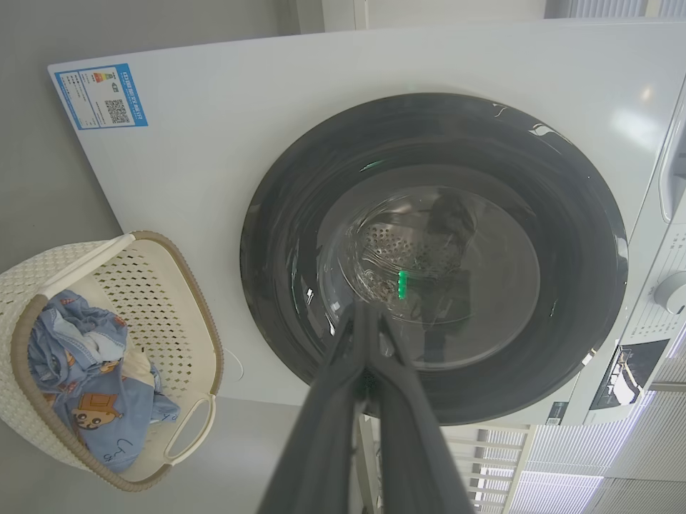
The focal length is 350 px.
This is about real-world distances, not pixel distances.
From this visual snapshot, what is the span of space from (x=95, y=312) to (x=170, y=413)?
0.161 metres

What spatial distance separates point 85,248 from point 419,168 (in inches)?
14.53

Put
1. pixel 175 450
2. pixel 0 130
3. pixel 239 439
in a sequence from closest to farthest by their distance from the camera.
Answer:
pixel 0 130
pixel 175 450
pixel 239 439

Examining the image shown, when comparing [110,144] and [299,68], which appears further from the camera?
[110,144]

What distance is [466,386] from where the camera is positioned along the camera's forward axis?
0.511 metres

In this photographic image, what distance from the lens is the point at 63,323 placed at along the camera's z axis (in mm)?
414

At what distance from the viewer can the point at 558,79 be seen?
30.0 centimetres

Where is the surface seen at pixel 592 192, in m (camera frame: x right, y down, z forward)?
(0.241, -0.062, 0.320)

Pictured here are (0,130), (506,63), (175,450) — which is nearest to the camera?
(506,63)

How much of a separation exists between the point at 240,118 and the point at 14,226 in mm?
281

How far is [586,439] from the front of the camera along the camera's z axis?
151.3cm

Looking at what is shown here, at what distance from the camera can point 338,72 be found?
0.344 metres

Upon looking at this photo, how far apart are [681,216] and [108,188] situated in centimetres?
68.4

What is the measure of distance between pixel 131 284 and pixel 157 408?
0.560 ft

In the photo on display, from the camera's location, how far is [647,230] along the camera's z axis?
0.355 metres

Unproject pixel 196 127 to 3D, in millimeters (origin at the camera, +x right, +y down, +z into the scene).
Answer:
(-163, -146, 409)

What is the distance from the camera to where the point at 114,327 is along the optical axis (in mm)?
468

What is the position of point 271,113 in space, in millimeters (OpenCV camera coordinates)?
(-75, -153, 380)

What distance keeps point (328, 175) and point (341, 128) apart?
5.5cm

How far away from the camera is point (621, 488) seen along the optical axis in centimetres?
163.7

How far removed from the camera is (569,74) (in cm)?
29.5

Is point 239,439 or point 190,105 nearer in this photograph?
point 190,105

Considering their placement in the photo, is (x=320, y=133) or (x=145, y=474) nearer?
(x=320, y=133)
